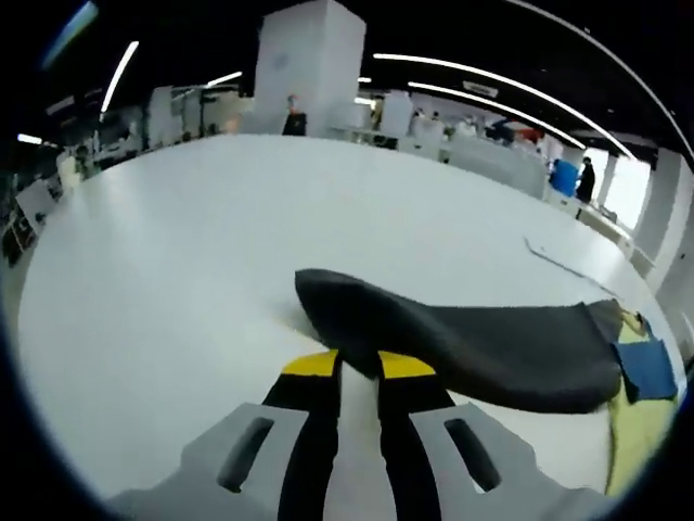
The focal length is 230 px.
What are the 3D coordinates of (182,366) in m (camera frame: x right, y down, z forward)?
(-0.104, 0.067, 0.096)

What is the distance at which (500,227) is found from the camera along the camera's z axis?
0.34m

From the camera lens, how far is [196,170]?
0.44m

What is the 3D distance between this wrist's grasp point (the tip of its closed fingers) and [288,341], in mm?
40

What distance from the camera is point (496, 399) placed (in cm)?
10.1

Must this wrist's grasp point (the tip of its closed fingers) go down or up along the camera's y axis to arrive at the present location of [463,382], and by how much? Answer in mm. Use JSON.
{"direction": "down", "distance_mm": 25}

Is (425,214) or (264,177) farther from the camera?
(264,177)

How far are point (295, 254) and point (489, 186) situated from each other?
708 mm

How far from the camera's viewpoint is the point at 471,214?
0.37 meters

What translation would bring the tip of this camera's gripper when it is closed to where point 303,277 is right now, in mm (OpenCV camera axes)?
(-30, -36, 15)

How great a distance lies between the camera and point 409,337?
123mm

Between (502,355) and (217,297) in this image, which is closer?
(502,355)

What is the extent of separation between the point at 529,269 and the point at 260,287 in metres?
0.31

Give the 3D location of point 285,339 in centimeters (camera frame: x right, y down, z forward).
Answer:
(-4.4, 5.2, 13.1)

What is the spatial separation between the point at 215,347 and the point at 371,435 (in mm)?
103

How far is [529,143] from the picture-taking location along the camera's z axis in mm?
4190

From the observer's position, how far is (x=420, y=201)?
1.236 feet

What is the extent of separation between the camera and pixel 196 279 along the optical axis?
0.519 ft

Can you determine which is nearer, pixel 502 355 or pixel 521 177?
pixel 502 355

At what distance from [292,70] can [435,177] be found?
2.55m

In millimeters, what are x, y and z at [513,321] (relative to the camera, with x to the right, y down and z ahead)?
(133, 57, 156)

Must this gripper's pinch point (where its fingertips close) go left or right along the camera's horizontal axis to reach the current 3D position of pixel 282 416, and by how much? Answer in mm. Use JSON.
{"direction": "left", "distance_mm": 21}

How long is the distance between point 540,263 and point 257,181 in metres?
0.49

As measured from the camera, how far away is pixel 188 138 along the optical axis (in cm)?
360.6

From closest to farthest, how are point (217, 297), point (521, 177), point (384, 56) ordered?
1. point (217, 297)
2. point (521, 177)
3. point (384, 56)

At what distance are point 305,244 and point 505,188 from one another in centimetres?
81.9

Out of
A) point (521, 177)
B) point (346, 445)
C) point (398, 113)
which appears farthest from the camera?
point (398, 113)
